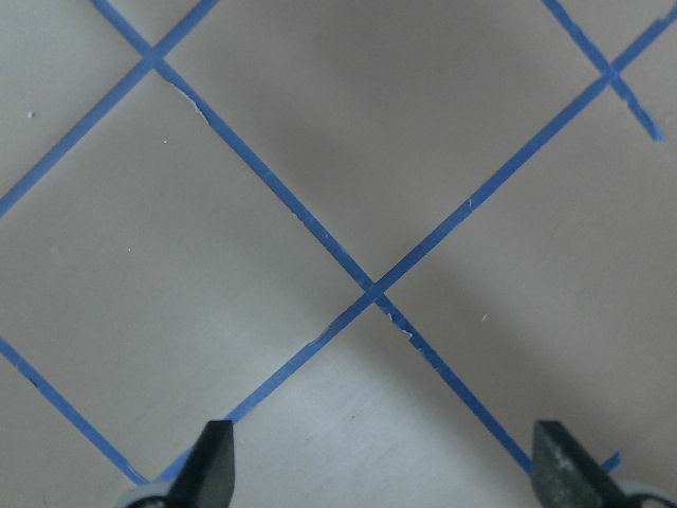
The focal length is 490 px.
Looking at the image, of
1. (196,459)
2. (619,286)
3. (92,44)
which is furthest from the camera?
(619,286)

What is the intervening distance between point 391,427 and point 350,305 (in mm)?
106

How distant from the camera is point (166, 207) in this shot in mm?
372

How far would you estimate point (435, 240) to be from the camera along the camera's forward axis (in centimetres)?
38.1

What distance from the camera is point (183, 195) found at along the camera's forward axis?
371mm

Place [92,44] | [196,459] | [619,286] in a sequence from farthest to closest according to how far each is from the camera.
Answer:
[619,286], [92,44], [196,459]

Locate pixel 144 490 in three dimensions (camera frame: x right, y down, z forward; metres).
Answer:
(-0.159, 0.189, 0.395)

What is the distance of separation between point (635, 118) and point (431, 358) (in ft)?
0.799

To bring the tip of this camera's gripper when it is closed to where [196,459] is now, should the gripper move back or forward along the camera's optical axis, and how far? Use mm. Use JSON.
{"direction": "back", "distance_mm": 39}

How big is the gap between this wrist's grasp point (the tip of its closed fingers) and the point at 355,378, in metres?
0.235

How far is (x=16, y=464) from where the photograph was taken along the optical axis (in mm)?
390

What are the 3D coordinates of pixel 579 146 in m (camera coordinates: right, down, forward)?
(0.183, -0.084, 0.377)

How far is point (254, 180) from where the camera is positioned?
0.372 meters

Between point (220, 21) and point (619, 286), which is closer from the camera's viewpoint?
point (220, 21)

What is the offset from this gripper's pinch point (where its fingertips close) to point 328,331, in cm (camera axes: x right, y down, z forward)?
(-2.3, 0.2, 22.6)

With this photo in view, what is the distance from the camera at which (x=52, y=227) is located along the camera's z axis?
37.1cm

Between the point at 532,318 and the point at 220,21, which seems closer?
the point at 220,21

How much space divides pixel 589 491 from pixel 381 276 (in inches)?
10.88

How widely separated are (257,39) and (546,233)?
0.264 m

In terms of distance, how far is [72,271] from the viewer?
37.5cm

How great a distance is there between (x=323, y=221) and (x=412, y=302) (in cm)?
9.4

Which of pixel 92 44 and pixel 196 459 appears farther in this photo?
pixel 92 44

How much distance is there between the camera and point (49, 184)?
36.7 cm

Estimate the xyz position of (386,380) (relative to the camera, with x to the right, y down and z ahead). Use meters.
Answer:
(0.036, 0.100, 0.392)

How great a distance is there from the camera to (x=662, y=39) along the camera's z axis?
370mm

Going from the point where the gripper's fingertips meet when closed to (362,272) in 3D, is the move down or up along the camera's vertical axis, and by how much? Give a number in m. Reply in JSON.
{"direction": "up", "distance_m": 0.045}
